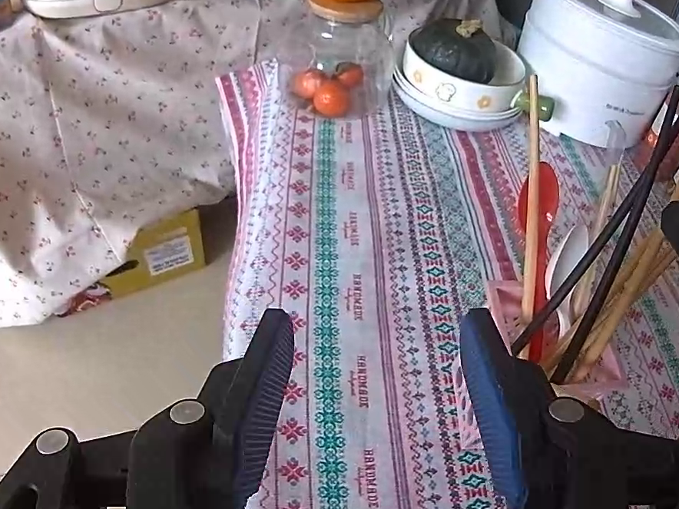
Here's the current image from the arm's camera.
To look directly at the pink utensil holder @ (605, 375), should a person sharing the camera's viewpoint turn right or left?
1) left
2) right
2) right
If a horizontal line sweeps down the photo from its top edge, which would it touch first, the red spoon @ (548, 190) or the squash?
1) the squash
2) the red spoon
1) the squash
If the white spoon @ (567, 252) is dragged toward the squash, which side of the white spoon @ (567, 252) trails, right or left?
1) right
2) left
1) right
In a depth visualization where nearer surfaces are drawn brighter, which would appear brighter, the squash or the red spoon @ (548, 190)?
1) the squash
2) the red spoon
2) the red spoon
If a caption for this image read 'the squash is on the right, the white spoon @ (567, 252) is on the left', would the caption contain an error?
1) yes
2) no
1) yes
